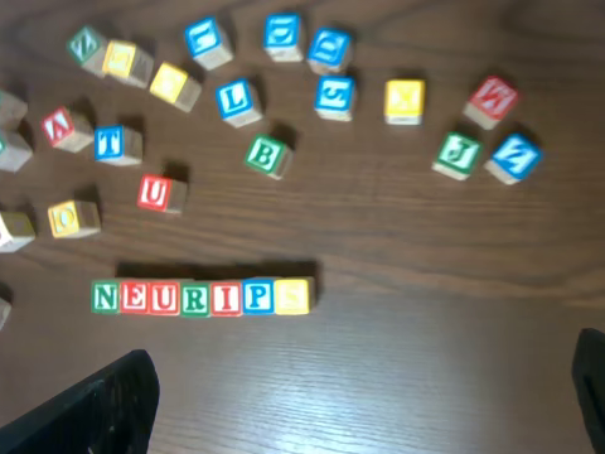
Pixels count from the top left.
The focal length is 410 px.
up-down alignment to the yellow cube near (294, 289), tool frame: Down 13.0 cm.
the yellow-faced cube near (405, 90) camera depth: 35.3 cm.
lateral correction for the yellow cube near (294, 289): Left 5.3 cm.
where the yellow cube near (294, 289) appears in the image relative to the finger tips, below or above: Above.
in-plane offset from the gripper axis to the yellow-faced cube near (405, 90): Right 4.3 cm, up 3.0 cm.
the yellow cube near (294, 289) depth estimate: 36.0 cm.
